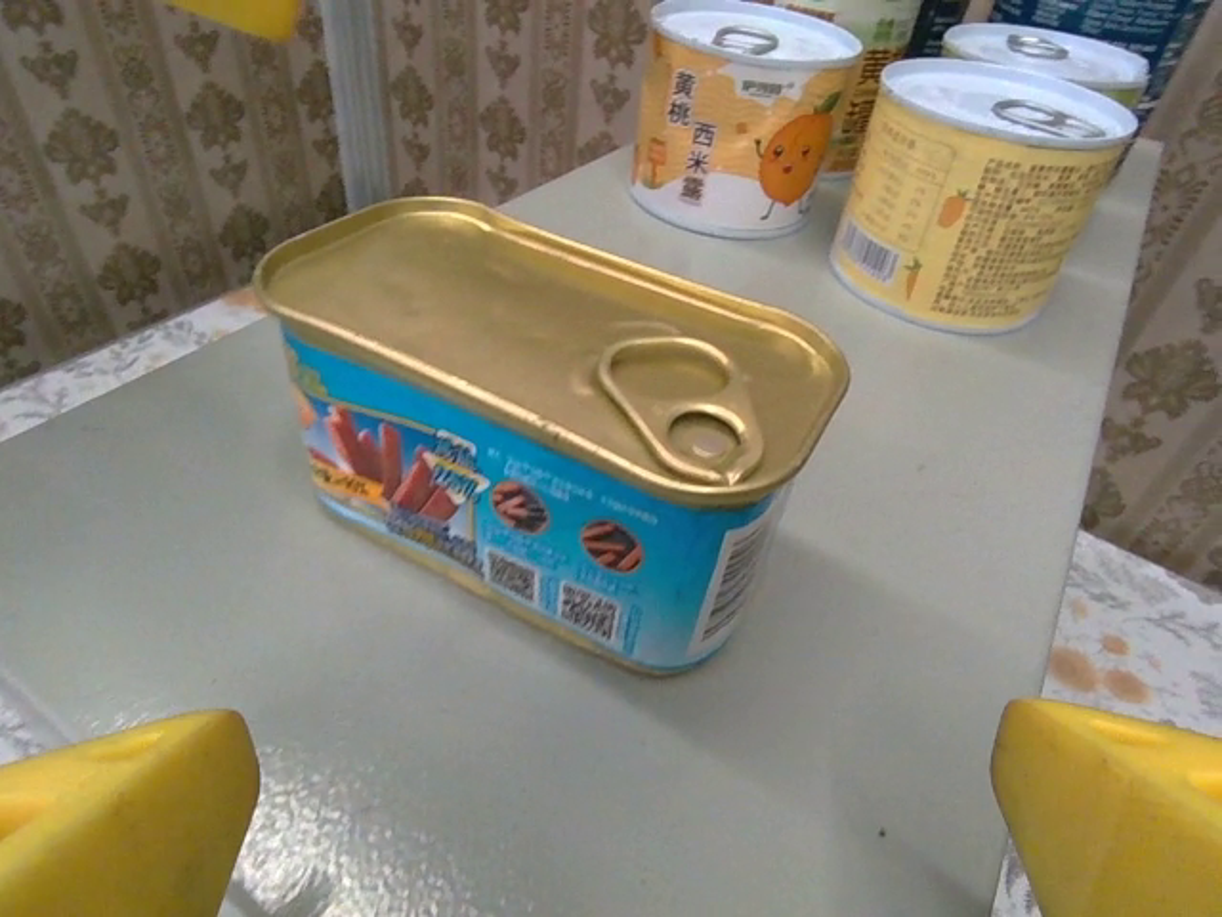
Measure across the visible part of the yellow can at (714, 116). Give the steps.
Actual size ≈ 7.2 cm
Edge pixels: (640, 106), (839, 134)
Size in the image = sqrt((839 - 640)^2 + (134 - 106)^2) = 201 px
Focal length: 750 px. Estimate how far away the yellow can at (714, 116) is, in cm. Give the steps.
Depth = focal length * actual size / size in the image = 750 * 7.2 / 201 = 26.9 cm
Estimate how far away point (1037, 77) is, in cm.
24.4
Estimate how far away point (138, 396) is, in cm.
17.7
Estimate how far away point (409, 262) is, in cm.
14.0
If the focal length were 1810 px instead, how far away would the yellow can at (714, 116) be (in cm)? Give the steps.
Depth = focal length * actual size / size in the image = 1810 * 7.2 / 201 = 64.8 cm
